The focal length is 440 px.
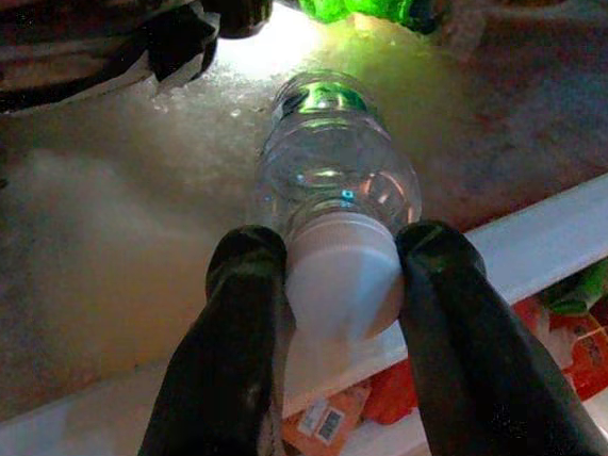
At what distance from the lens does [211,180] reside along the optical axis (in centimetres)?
22.5

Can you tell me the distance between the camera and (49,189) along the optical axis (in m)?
0.222

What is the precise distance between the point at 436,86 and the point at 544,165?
0.093 meters

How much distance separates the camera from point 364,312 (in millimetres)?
90

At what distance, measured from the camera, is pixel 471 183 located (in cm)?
22.2

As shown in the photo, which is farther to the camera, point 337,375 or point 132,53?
point 132,53

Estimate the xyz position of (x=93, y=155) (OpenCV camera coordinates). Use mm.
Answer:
(-115, -40, 241)

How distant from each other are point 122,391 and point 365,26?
0.313 meters

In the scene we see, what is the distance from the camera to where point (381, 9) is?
1.056 feet

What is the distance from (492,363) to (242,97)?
0.814 feet

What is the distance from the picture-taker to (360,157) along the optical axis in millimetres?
132

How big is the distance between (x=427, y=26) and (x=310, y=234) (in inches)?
10.76

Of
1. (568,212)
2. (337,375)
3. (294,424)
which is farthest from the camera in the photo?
(294,424)

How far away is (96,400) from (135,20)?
0.209 m

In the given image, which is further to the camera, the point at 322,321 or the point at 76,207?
the point at 76,207

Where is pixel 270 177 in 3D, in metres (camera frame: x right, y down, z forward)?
(-0.010, -0.016, 0.136)

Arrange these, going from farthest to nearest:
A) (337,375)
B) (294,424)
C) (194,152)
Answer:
(294,424), (194,152), (337,375)

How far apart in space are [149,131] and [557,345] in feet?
1.066

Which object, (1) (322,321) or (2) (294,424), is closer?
(1) (322,321)

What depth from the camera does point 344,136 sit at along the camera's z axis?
0.457ft

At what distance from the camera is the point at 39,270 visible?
18.7 centimetres

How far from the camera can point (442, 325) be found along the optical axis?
71 mm

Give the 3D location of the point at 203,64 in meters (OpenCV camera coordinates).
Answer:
(-0.061, -0.099, 0.267)
